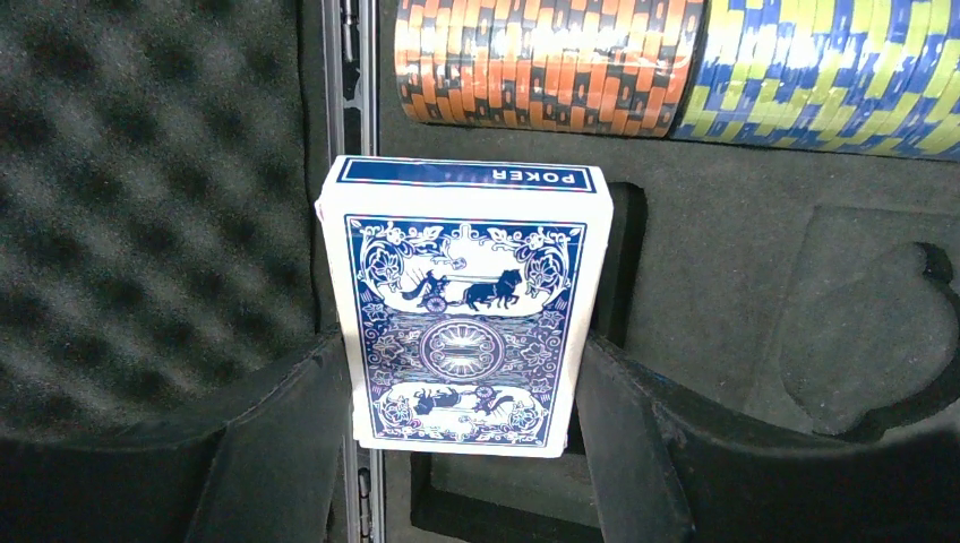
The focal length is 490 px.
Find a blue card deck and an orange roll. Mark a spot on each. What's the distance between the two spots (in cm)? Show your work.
Blue card deck: pixel (464, 328), depth ≈ 12.6 cm
Orange roll: pixel (543, 62), depth ≈ 11.2 cm
Offset across the image ≈ 6.5 cm
Depth offset = 12.6 - 11.2 = 1.4 cm
Distance = √(offset across the image² + depth offset²) = √(6.5² + 1.4²) = 6.6 cm
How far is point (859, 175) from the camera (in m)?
0.118
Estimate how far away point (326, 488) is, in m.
0.113
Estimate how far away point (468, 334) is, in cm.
12.7
